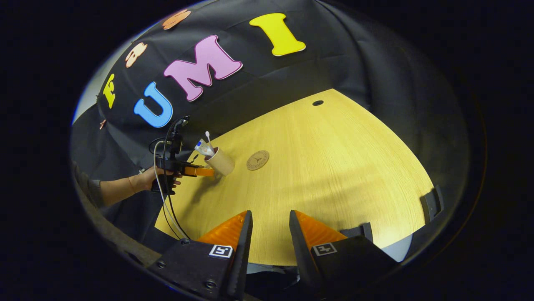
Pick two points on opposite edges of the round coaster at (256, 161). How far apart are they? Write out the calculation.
Real span ≈ 8.7 cm
Opposite edges: (247, 167), (267, 152)
Apparent span = √((267 − 247)² + (167 − 152)²) = 25 px
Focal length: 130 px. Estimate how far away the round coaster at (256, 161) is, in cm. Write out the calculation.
Depth = focal length × real span ÷ apparent span = 130 × 8.7 ÷ 25 = 45.2 cm
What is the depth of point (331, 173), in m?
0.263
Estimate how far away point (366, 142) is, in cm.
25.8
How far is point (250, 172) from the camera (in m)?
0.412
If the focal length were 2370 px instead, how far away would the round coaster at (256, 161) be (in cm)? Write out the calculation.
Depth = focal length × real span ÷ apparent span = 2370 × 8.7 ÷ 25 = 824.8 cm
